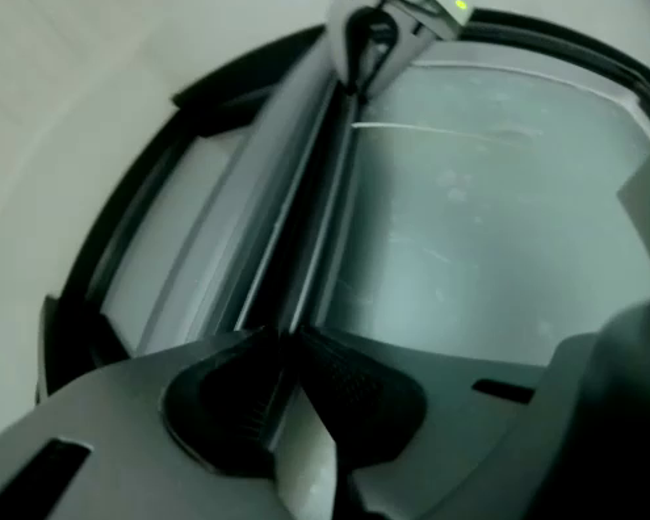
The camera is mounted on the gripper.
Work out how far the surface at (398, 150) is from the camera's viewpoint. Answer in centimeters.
about 22.6 centimeters
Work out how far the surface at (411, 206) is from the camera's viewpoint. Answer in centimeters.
about 19.6 centimeters
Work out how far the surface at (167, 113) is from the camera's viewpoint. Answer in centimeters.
about 49.4 centimeters
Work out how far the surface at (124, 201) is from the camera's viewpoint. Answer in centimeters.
about 42.3 centimeters
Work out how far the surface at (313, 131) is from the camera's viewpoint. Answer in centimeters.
about 14.3 centimeters
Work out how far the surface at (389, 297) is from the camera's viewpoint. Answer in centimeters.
about 17.3 centimeters
